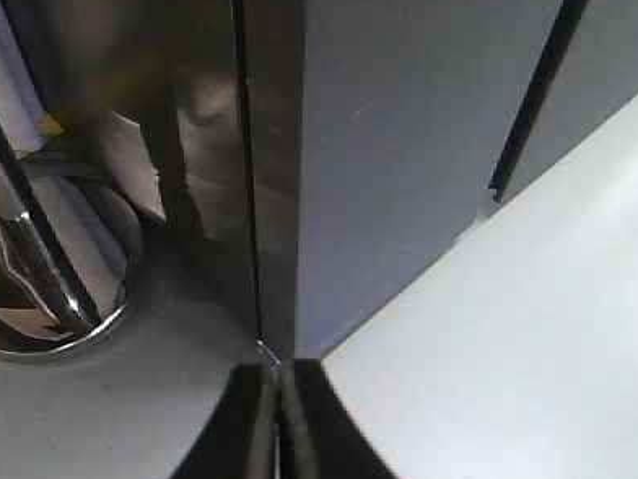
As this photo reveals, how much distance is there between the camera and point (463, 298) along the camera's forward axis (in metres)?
1.21

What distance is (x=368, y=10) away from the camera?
602 millimetres

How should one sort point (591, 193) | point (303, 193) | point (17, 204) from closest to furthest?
point (303, 193)
point (17, 204)
point (591, 193)

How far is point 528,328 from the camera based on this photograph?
3.907 ft

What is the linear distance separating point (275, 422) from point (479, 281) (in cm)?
115.9

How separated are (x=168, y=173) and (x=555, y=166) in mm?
666

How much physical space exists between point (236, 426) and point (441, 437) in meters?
1.06

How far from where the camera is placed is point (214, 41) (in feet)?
2.14

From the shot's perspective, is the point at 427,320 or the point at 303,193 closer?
the point at 303,193

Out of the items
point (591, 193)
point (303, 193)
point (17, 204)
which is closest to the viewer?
point (303, 193)

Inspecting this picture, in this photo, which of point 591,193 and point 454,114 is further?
point 591,193

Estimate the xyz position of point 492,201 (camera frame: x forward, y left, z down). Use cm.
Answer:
(129.3, -27.2, -6.1)

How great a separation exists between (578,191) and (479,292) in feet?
0.81

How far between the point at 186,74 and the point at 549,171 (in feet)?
2.53

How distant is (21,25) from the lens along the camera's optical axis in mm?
1112

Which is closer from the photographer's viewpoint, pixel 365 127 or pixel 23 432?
pixel 365 127

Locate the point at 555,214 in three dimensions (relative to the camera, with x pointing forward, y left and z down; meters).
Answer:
(1.285, -0.366, -0.040)

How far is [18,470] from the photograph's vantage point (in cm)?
110.2

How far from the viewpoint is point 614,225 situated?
50.07 inches

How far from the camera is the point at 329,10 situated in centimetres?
56.4

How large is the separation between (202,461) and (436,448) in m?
1.04

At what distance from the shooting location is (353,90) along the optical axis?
671 mm

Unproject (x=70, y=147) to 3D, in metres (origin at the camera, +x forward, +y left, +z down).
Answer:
(1.330, 0.413, -0.153)
